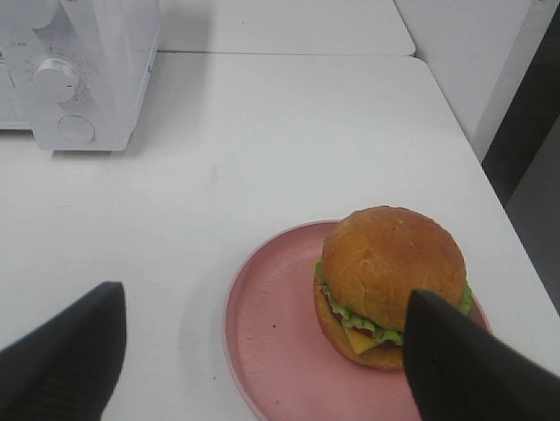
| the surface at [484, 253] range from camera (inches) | 18.0 |
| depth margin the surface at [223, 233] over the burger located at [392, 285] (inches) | 5.5 |
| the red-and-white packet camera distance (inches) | not in this picture |
